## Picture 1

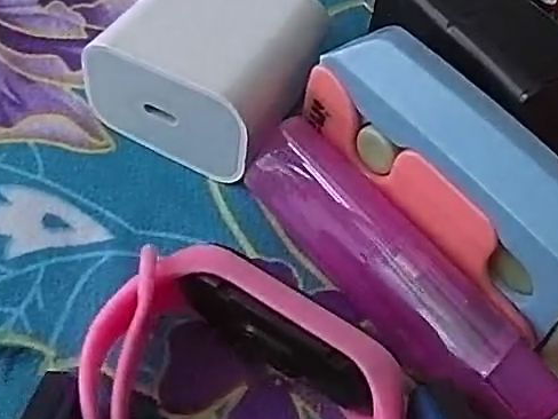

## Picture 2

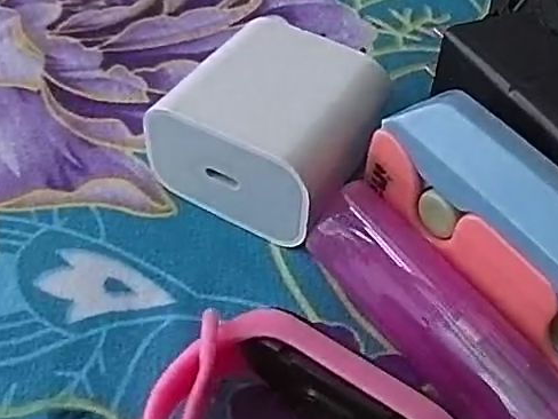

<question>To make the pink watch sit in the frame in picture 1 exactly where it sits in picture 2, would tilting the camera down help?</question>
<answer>No.</answer>
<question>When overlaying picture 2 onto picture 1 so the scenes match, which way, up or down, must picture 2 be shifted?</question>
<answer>Up.</answer>
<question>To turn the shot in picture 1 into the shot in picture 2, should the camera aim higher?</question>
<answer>Yes.</answer>
